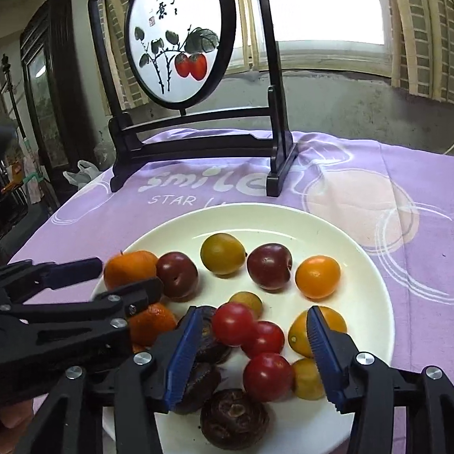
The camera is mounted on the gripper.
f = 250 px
How wide must the gripper open to fit around the red cherry tomato located at (232, 320)?
=> Roughly 2.6 centimetres.
Give me the range from the camera to the red cherry tomato located at (232, 320).
=> Roughly 14.3 centimetres.
how far away is the white plate located at (305, 429) from the red cherry tomato located at (232, 320)
=> Roughly 8.7 centimetres.
